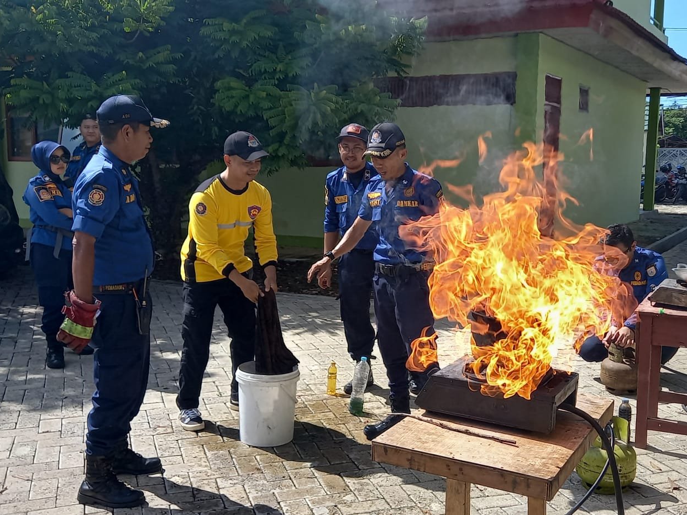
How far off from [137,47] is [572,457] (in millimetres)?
8147

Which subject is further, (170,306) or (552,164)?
(552,164)

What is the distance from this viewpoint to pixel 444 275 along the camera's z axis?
11.3 feet

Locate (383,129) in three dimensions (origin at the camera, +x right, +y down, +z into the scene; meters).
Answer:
(0.26, -0.84, 4.29)

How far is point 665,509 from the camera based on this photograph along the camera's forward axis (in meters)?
3.62

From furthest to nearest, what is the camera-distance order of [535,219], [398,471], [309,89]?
1. [309,89]
2. [398,471]
3. [535,219]

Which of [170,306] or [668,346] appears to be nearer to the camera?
[668,346]

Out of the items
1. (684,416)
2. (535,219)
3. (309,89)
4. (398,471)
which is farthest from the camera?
(309,89)

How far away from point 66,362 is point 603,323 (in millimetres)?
4722

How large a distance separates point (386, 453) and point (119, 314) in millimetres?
1741

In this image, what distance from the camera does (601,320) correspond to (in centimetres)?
400

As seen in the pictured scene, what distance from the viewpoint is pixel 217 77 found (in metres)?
9.03

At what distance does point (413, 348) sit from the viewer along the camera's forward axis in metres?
3.93

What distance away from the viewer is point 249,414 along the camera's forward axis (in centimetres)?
434

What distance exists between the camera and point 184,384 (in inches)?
183

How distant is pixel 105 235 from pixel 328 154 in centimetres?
557

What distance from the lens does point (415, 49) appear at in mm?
9375

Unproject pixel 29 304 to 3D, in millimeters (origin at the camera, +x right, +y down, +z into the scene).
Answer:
(-4096, 615, 8516)

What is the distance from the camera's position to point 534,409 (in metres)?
2.69

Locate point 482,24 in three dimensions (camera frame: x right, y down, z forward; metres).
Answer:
(2.09, -3.50, 9.88)

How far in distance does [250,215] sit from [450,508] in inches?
102

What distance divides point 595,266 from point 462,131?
601 centimetres

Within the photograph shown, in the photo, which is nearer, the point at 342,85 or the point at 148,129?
the point at 148,129
